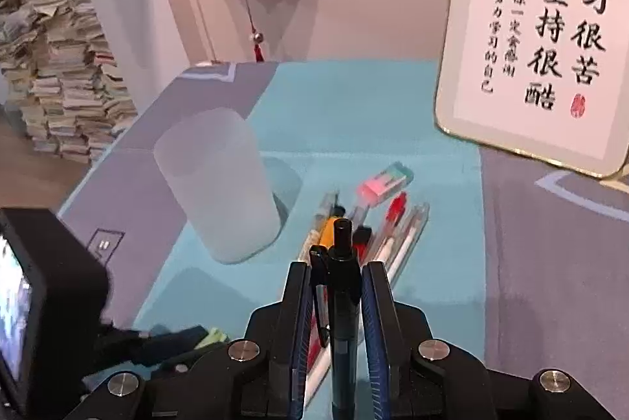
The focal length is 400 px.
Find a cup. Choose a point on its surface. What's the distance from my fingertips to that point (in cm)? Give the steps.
Where the fingertips would meet: pixel (339, 280), depth ≈ 12.9 cm
Cup: pixel (239, 209), depth ≈ 26.9 cm
Forward = object depth − fingertip depth = 26.9 − 12.9 = 14.0 cm
Right of the fingertips ≈ -6.7 cm
Down from the fingertips ≈ -1.0 cm
Total distance = √(forward² + right² + down²) = √(14.0² + (-6.7)² + (-1.0)²) = 15.6 cm
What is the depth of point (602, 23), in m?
0.27
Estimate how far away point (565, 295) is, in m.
0.23
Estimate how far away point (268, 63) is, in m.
0.54
